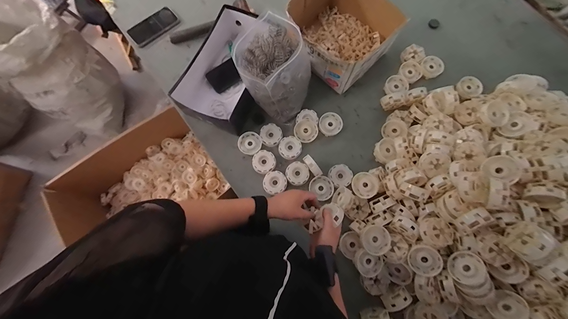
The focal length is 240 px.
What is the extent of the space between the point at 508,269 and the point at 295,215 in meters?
0.49

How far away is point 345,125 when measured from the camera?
2.469ft

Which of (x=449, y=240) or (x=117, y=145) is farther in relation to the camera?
(x=117, y=145)

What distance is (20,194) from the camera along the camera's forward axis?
1.29 meters

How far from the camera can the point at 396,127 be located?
27.28 inches

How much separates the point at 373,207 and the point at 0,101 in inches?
76.30

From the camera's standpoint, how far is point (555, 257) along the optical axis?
17.75 inches

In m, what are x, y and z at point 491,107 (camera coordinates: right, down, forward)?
(0.546, -0.136, 0.634)

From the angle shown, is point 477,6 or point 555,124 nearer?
point 555,124

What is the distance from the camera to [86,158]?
1.04 m

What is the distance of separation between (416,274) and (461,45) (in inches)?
36.02

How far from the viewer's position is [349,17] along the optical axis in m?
0.79

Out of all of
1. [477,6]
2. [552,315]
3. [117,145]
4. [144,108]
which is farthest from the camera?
[144,108]

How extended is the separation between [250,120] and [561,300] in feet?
2.68

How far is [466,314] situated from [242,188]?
0.66 meters

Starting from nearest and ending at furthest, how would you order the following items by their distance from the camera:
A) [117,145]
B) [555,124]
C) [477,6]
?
[555,124] < [477,6] < [117,145]

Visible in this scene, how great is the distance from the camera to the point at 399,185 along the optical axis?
1.955ft

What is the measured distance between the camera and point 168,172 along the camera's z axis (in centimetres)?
124.8

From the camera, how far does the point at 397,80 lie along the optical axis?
756 millimetres

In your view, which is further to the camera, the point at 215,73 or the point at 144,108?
the point at 144,108

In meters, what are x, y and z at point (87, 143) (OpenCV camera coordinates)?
(-1.174, -0.093, 1.437)

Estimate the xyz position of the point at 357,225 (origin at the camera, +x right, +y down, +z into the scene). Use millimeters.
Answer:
(190, 170, 623)

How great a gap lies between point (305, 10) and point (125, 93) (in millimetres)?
1311
